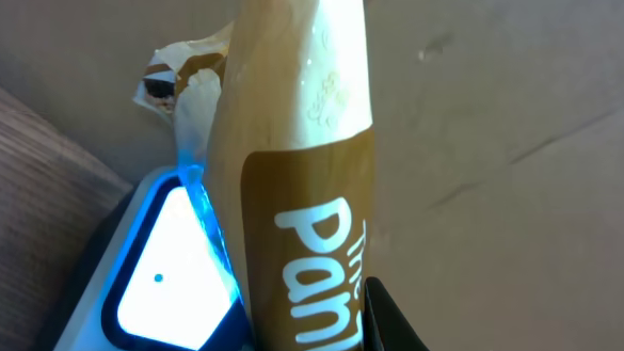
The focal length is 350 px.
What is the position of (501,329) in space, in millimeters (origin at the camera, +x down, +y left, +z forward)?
(144, -177, 319)

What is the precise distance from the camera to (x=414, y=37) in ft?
0.615

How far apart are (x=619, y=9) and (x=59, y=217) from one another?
328mm

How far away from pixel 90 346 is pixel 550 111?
0.255 m

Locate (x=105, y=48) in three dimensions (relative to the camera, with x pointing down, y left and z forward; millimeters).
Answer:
(-80, 130, 218)

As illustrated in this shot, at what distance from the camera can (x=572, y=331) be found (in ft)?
1.011

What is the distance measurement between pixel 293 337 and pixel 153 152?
225 mm

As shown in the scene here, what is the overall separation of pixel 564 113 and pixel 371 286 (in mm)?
188

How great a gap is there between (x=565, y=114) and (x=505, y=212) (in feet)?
0.257

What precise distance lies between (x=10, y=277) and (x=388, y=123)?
223mm

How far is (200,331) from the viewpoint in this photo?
164 mm

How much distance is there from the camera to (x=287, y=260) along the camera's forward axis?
6.4 centimetres

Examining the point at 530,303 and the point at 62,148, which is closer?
the point at 62,148

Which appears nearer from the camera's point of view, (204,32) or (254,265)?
(254,265)

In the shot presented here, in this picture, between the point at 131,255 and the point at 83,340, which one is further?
the point at 131,255

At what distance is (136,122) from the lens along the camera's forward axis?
0.244 m

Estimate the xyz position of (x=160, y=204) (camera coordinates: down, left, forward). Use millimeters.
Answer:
(14, 73, 169)

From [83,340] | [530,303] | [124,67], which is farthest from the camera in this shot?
[530,303]

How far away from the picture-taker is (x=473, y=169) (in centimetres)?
22.8

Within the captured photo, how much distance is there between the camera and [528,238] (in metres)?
0.255

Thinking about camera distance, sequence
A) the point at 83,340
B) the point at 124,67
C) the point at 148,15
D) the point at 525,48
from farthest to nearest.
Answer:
the point at 124,67 → the point at 148,15 → the point at 525,48 → the point at 83,340

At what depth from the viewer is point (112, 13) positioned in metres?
0.205

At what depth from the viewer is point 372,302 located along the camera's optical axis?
76mm
